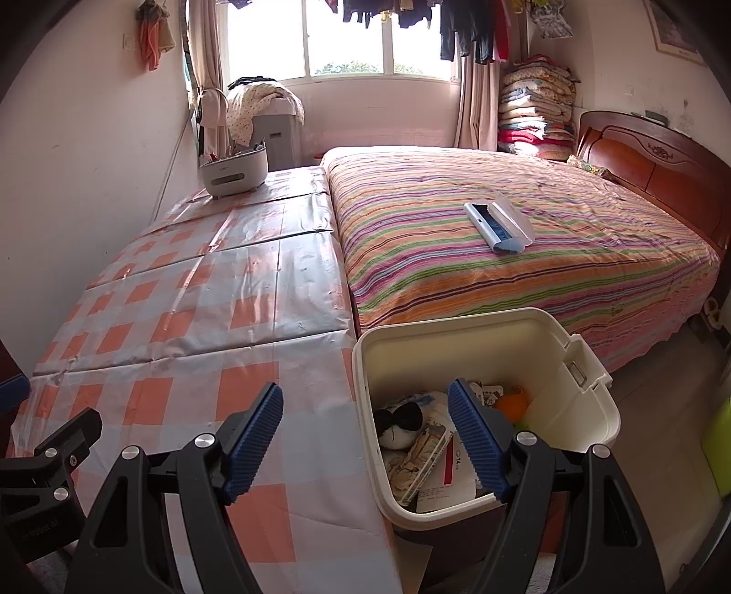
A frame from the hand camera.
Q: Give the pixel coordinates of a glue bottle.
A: Not in view
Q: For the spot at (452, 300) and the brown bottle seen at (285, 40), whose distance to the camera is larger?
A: No brown bottle in view
Q: depth from camera for the spot at (305, 198)
Say it as you would aloud.
A: Sixty-one centimetres
Q: I want to know how far the spot at (582, 335) is from the cream bin seen at (590, 425). Say it as you would aloud.
A: Thirty-one centimetres
Q: Distance from the spot at (381, 111) to the spot at (580, 253)? Say it as you would aloud.
A: Two hundred fifty-nine centimetres
